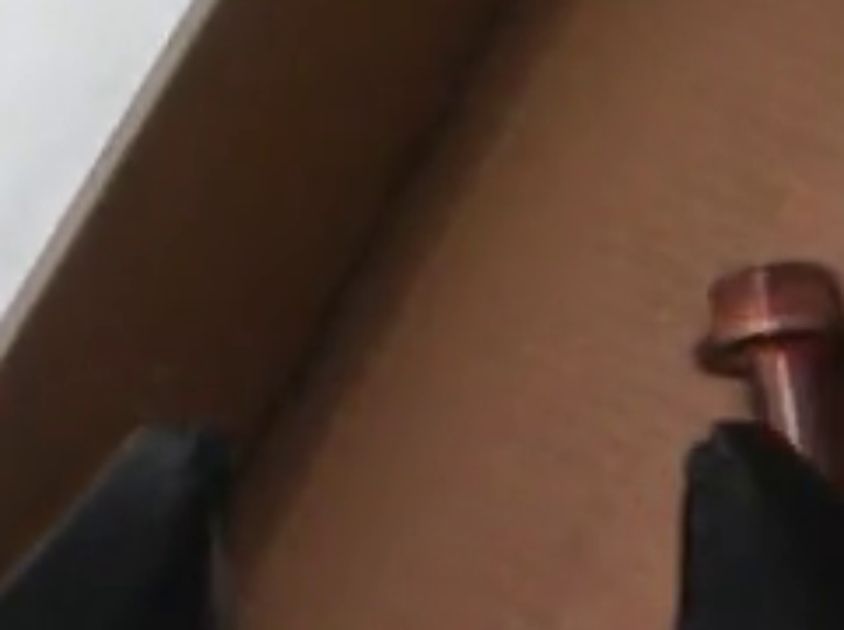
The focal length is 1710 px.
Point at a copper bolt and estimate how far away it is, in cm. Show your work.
Location: (772, 313)
Endpoints: (701, 361), (827, 367)
Span in pixels = sqrt((827 - 701)^2 + (367 - 361)^2) = 126 px
Real span ≈ 1.5 cm
Depth = focal length * real span / span in pixels = 1710 * 1.5 / 126 = 20.4 cm
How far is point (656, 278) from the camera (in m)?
0.215
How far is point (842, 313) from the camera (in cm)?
19.5
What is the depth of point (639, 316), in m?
0.214
